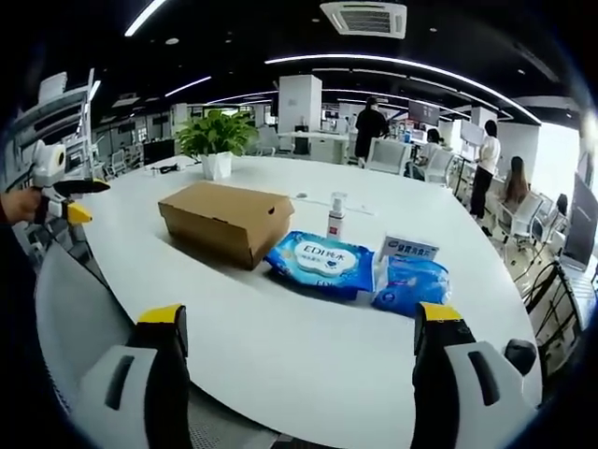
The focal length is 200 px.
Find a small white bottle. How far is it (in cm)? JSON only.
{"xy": [337, 210], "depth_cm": 37.0}
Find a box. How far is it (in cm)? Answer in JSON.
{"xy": [235, 224], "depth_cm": 32.4}
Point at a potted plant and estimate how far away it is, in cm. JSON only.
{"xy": [212, 137], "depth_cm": 68.2}
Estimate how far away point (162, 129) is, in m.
5.07
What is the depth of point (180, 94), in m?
4.69
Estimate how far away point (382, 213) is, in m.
0.59
